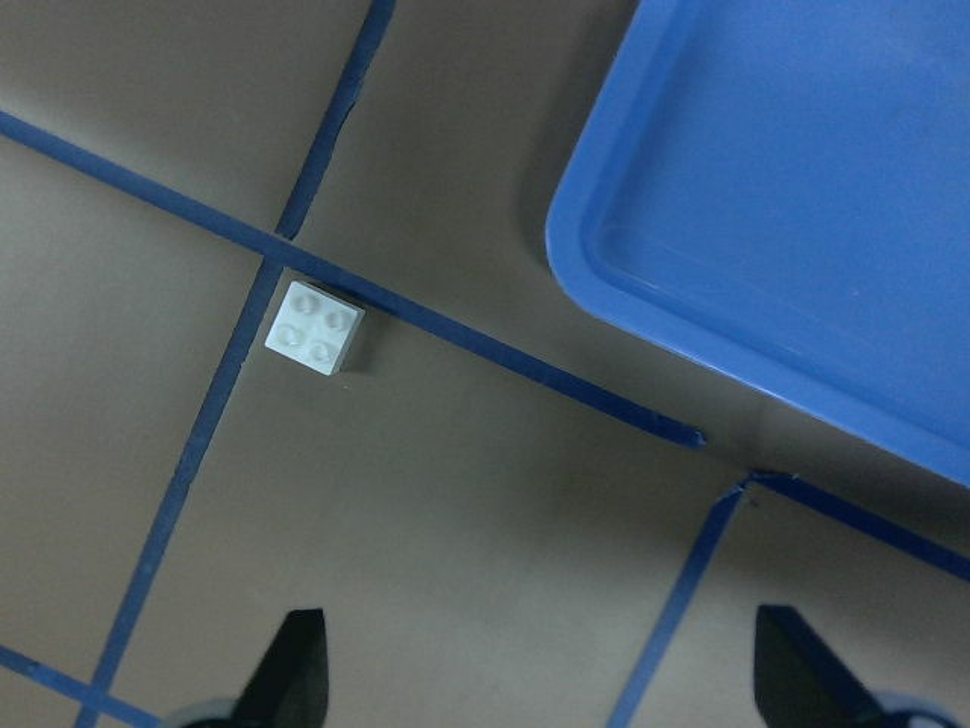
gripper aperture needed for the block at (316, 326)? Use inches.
1.4 in.

